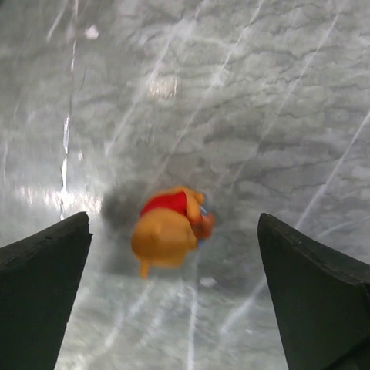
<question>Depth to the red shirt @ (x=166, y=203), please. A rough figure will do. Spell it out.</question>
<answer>five inches</answer>
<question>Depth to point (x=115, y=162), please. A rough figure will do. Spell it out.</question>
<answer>six inches</answer>
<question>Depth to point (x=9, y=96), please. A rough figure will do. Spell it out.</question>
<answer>six inches</answer>
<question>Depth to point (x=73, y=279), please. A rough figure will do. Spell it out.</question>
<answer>five inches</answer>
